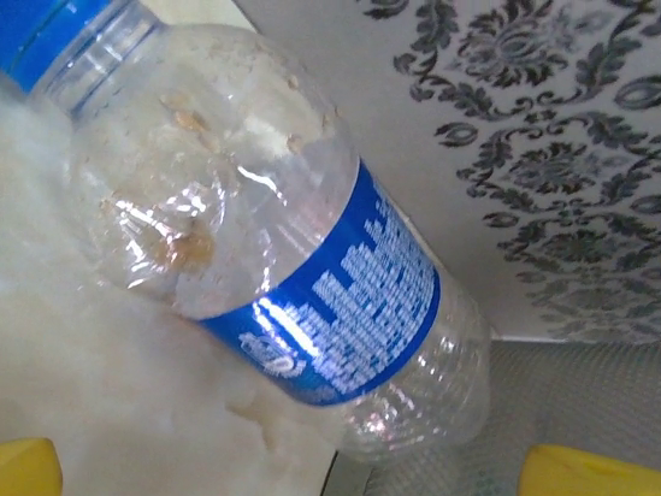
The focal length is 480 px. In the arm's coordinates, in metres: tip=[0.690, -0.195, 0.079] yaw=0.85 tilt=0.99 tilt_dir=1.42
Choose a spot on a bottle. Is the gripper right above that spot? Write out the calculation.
Bottle: at (223, 199)
Going straight down, the gripper lands at: (141, 423)
Gap right in the image ≈ -0.014 m (measured in the arm's xy plane; from this camera angle, the point appears right of the landing spot)
Gap up in the image ≈ 0.050 m
Image right, in the arm's axes = (cos(yaw), sin(yaw)) = (cos(0.85), sin(0.85)) = (0.660, 0.751)
Image up, in the arm's axes = (-sin(yaw), cos(yaw)) = (-0.751, 0.660)
Move = gap right · image right + gap up · image up = -0.014 · (0.660, 0.751) + 0.050 · (-0.751, 0.660) = (-0.047, 0.022) m
Goal = tip + move = (0.690, -0.195) + (-0.047, 0.022) = (0.643, -0.173) m
Length of the move = √((-0.047)² + 0.022²) = 0.052 m
Lined up (within 0.02 m)? 0.052 ≥ 0.02, so no
